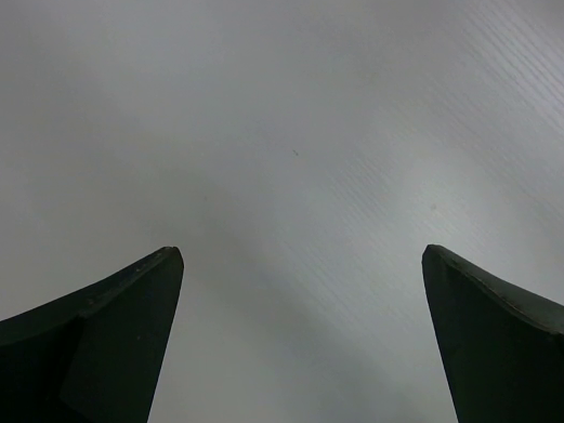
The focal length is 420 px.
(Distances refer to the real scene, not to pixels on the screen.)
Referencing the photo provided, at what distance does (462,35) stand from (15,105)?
375mm

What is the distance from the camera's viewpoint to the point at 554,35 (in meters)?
0.288

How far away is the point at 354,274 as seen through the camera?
348mm

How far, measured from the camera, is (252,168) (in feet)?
1.137

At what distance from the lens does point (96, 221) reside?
381 millimetres

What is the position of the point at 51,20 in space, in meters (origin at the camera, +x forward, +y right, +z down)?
(0.354, -0.193, -0.160)

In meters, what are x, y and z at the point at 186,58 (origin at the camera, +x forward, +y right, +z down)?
(0.340, -0.077, -0.123)

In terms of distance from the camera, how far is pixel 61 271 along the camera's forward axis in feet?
1.303

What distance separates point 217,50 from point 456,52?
183 millimetres

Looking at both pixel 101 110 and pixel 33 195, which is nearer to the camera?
pixel 101 110

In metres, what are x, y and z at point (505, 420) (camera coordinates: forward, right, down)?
(0.089, 0.048, 0.045)

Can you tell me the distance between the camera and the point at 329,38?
317mm

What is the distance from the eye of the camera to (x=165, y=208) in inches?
14.45

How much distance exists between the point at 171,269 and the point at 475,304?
93 millimetres

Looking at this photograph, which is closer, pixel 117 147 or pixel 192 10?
pixel 192 10

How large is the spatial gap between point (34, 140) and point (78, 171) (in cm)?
4.9

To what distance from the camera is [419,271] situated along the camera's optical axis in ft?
1.107

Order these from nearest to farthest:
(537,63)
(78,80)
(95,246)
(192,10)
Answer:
(537,63) < (192,10) < (78,80) < (95,246)

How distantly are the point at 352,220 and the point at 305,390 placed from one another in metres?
0.158

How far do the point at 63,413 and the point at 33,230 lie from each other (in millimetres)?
367

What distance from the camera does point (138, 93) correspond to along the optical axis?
35.3 cm

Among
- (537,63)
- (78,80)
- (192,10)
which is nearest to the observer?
(537,63)

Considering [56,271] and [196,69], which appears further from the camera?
[56,271]
